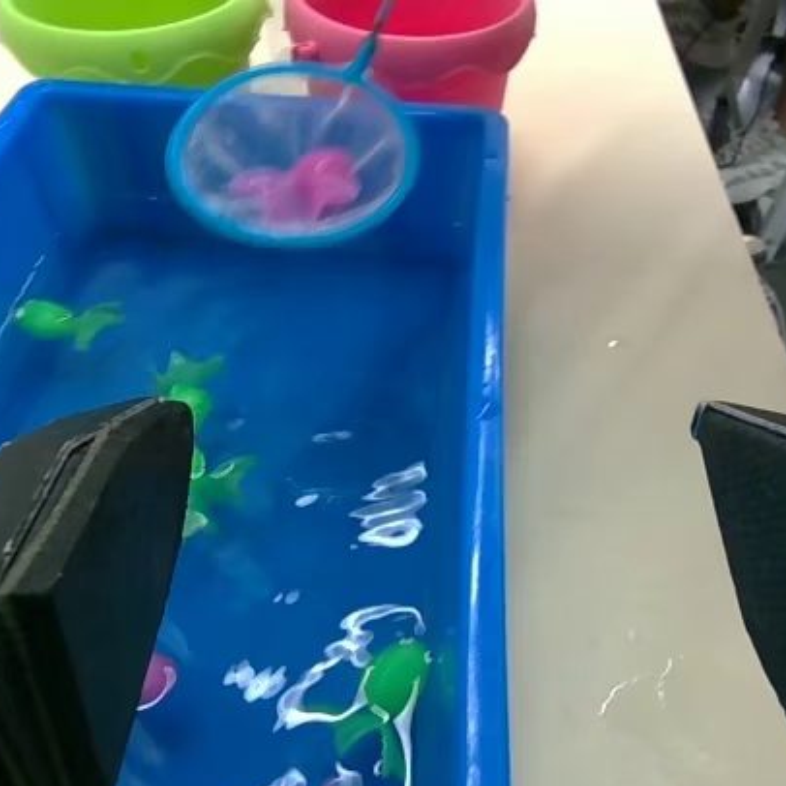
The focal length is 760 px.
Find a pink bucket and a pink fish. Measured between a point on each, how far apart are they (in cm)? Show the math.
Pink bucket: pixel (446, 49), depth ~ 27.1 cm
Pink fish: pixel (320, 184), depth ~ 26.1 cm
Offset in the image plane ~ 6.9 cm
Depth offset = 27.1 - 26.1 = 1.0 cm
Total distance = sqrt(offset in the image plane**2 + depth offset**2) = sqrt(6.9**2 + 1.0**2) = 7.0 cm
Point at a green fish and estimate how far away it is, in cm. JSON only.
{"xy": [49, 320], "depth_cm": 29.6}
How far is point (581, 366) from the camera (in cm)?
31.3
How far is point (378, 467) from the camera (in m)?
0.268
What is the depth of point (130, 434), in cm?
7.5
